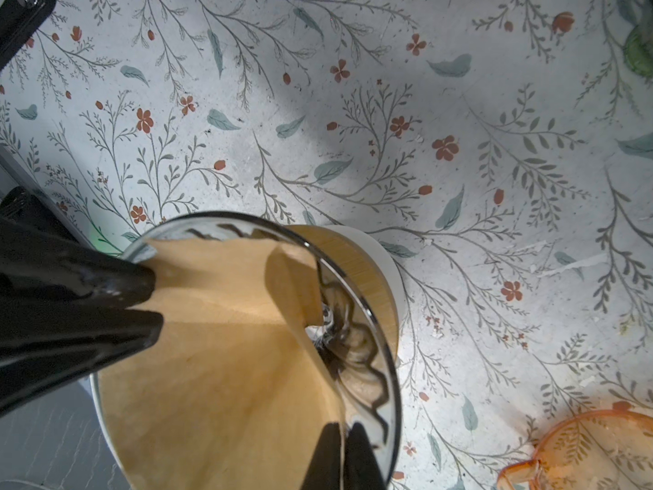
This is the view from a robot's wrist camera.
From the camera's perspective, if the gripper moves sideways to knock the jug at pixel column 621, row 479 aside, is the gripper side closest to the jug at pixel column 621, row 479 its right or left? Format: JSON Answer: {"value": "right"}
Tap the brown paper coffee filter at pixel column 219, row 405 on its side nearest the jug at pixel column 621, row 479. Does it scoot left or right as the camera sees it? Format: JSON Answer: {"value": "left"}
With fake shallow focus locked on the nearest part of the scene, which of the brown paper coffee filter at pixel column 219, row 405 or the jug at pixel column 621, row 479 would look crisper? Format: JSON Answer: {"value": "the brown paper coffee filter"}
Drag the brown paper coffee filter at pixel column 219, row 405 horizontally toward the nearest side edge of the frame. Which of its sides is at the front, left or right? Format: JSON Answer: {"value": "left"}
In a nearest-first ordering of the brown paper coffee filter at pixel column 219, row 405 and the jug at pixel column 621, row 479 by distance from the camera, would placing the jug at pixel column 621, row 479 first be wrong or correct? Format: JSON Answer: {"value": "wrong"}
